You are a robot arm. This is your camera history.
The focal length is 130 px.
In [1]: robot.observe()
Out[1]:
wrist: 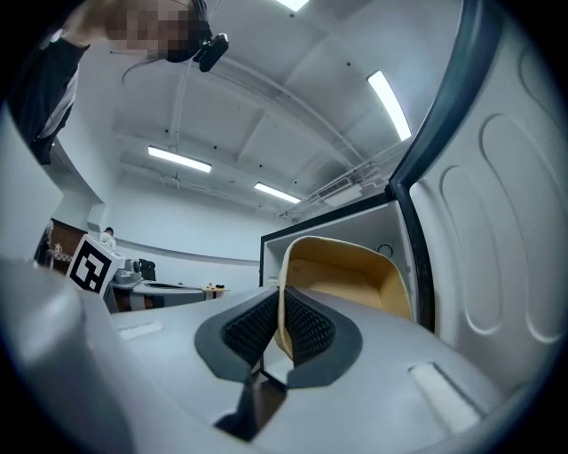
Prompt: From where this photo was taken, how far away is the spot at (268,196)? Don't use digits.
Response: Thirteen feet

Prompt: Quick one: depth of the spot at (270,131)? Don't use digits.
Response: Seven feet

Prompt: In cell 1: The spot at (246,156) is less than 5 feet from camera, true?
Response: No

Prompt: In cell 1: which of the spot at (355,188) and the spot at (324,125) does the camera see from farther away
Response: The spot at (355,188)

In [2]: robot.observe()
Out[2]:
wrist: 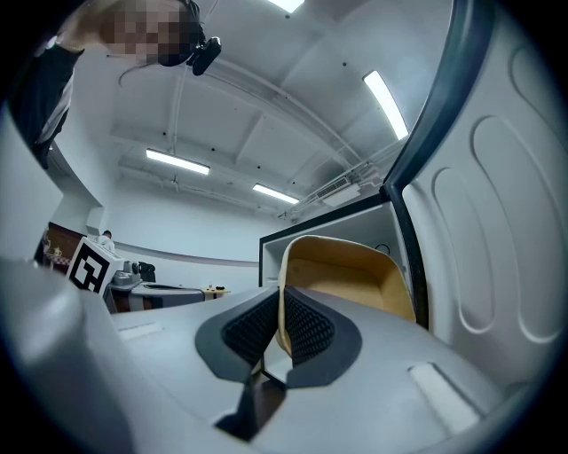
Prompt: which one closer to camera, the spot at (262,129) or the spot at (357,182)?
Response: The spot at (262,129)

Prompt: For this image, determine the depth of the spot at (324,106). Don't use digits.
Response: Six feet

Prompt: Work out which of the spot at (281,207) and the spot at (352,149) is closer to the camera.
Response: The spot at (352,149)

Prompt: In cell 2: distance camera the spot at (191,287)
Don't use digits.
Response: Eight feet

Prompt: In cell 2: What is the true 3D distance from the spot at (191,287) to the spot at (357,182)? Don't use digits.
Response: Fifteen feet

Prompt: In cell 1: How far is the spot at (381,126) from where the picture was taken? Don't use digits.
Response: Six feet

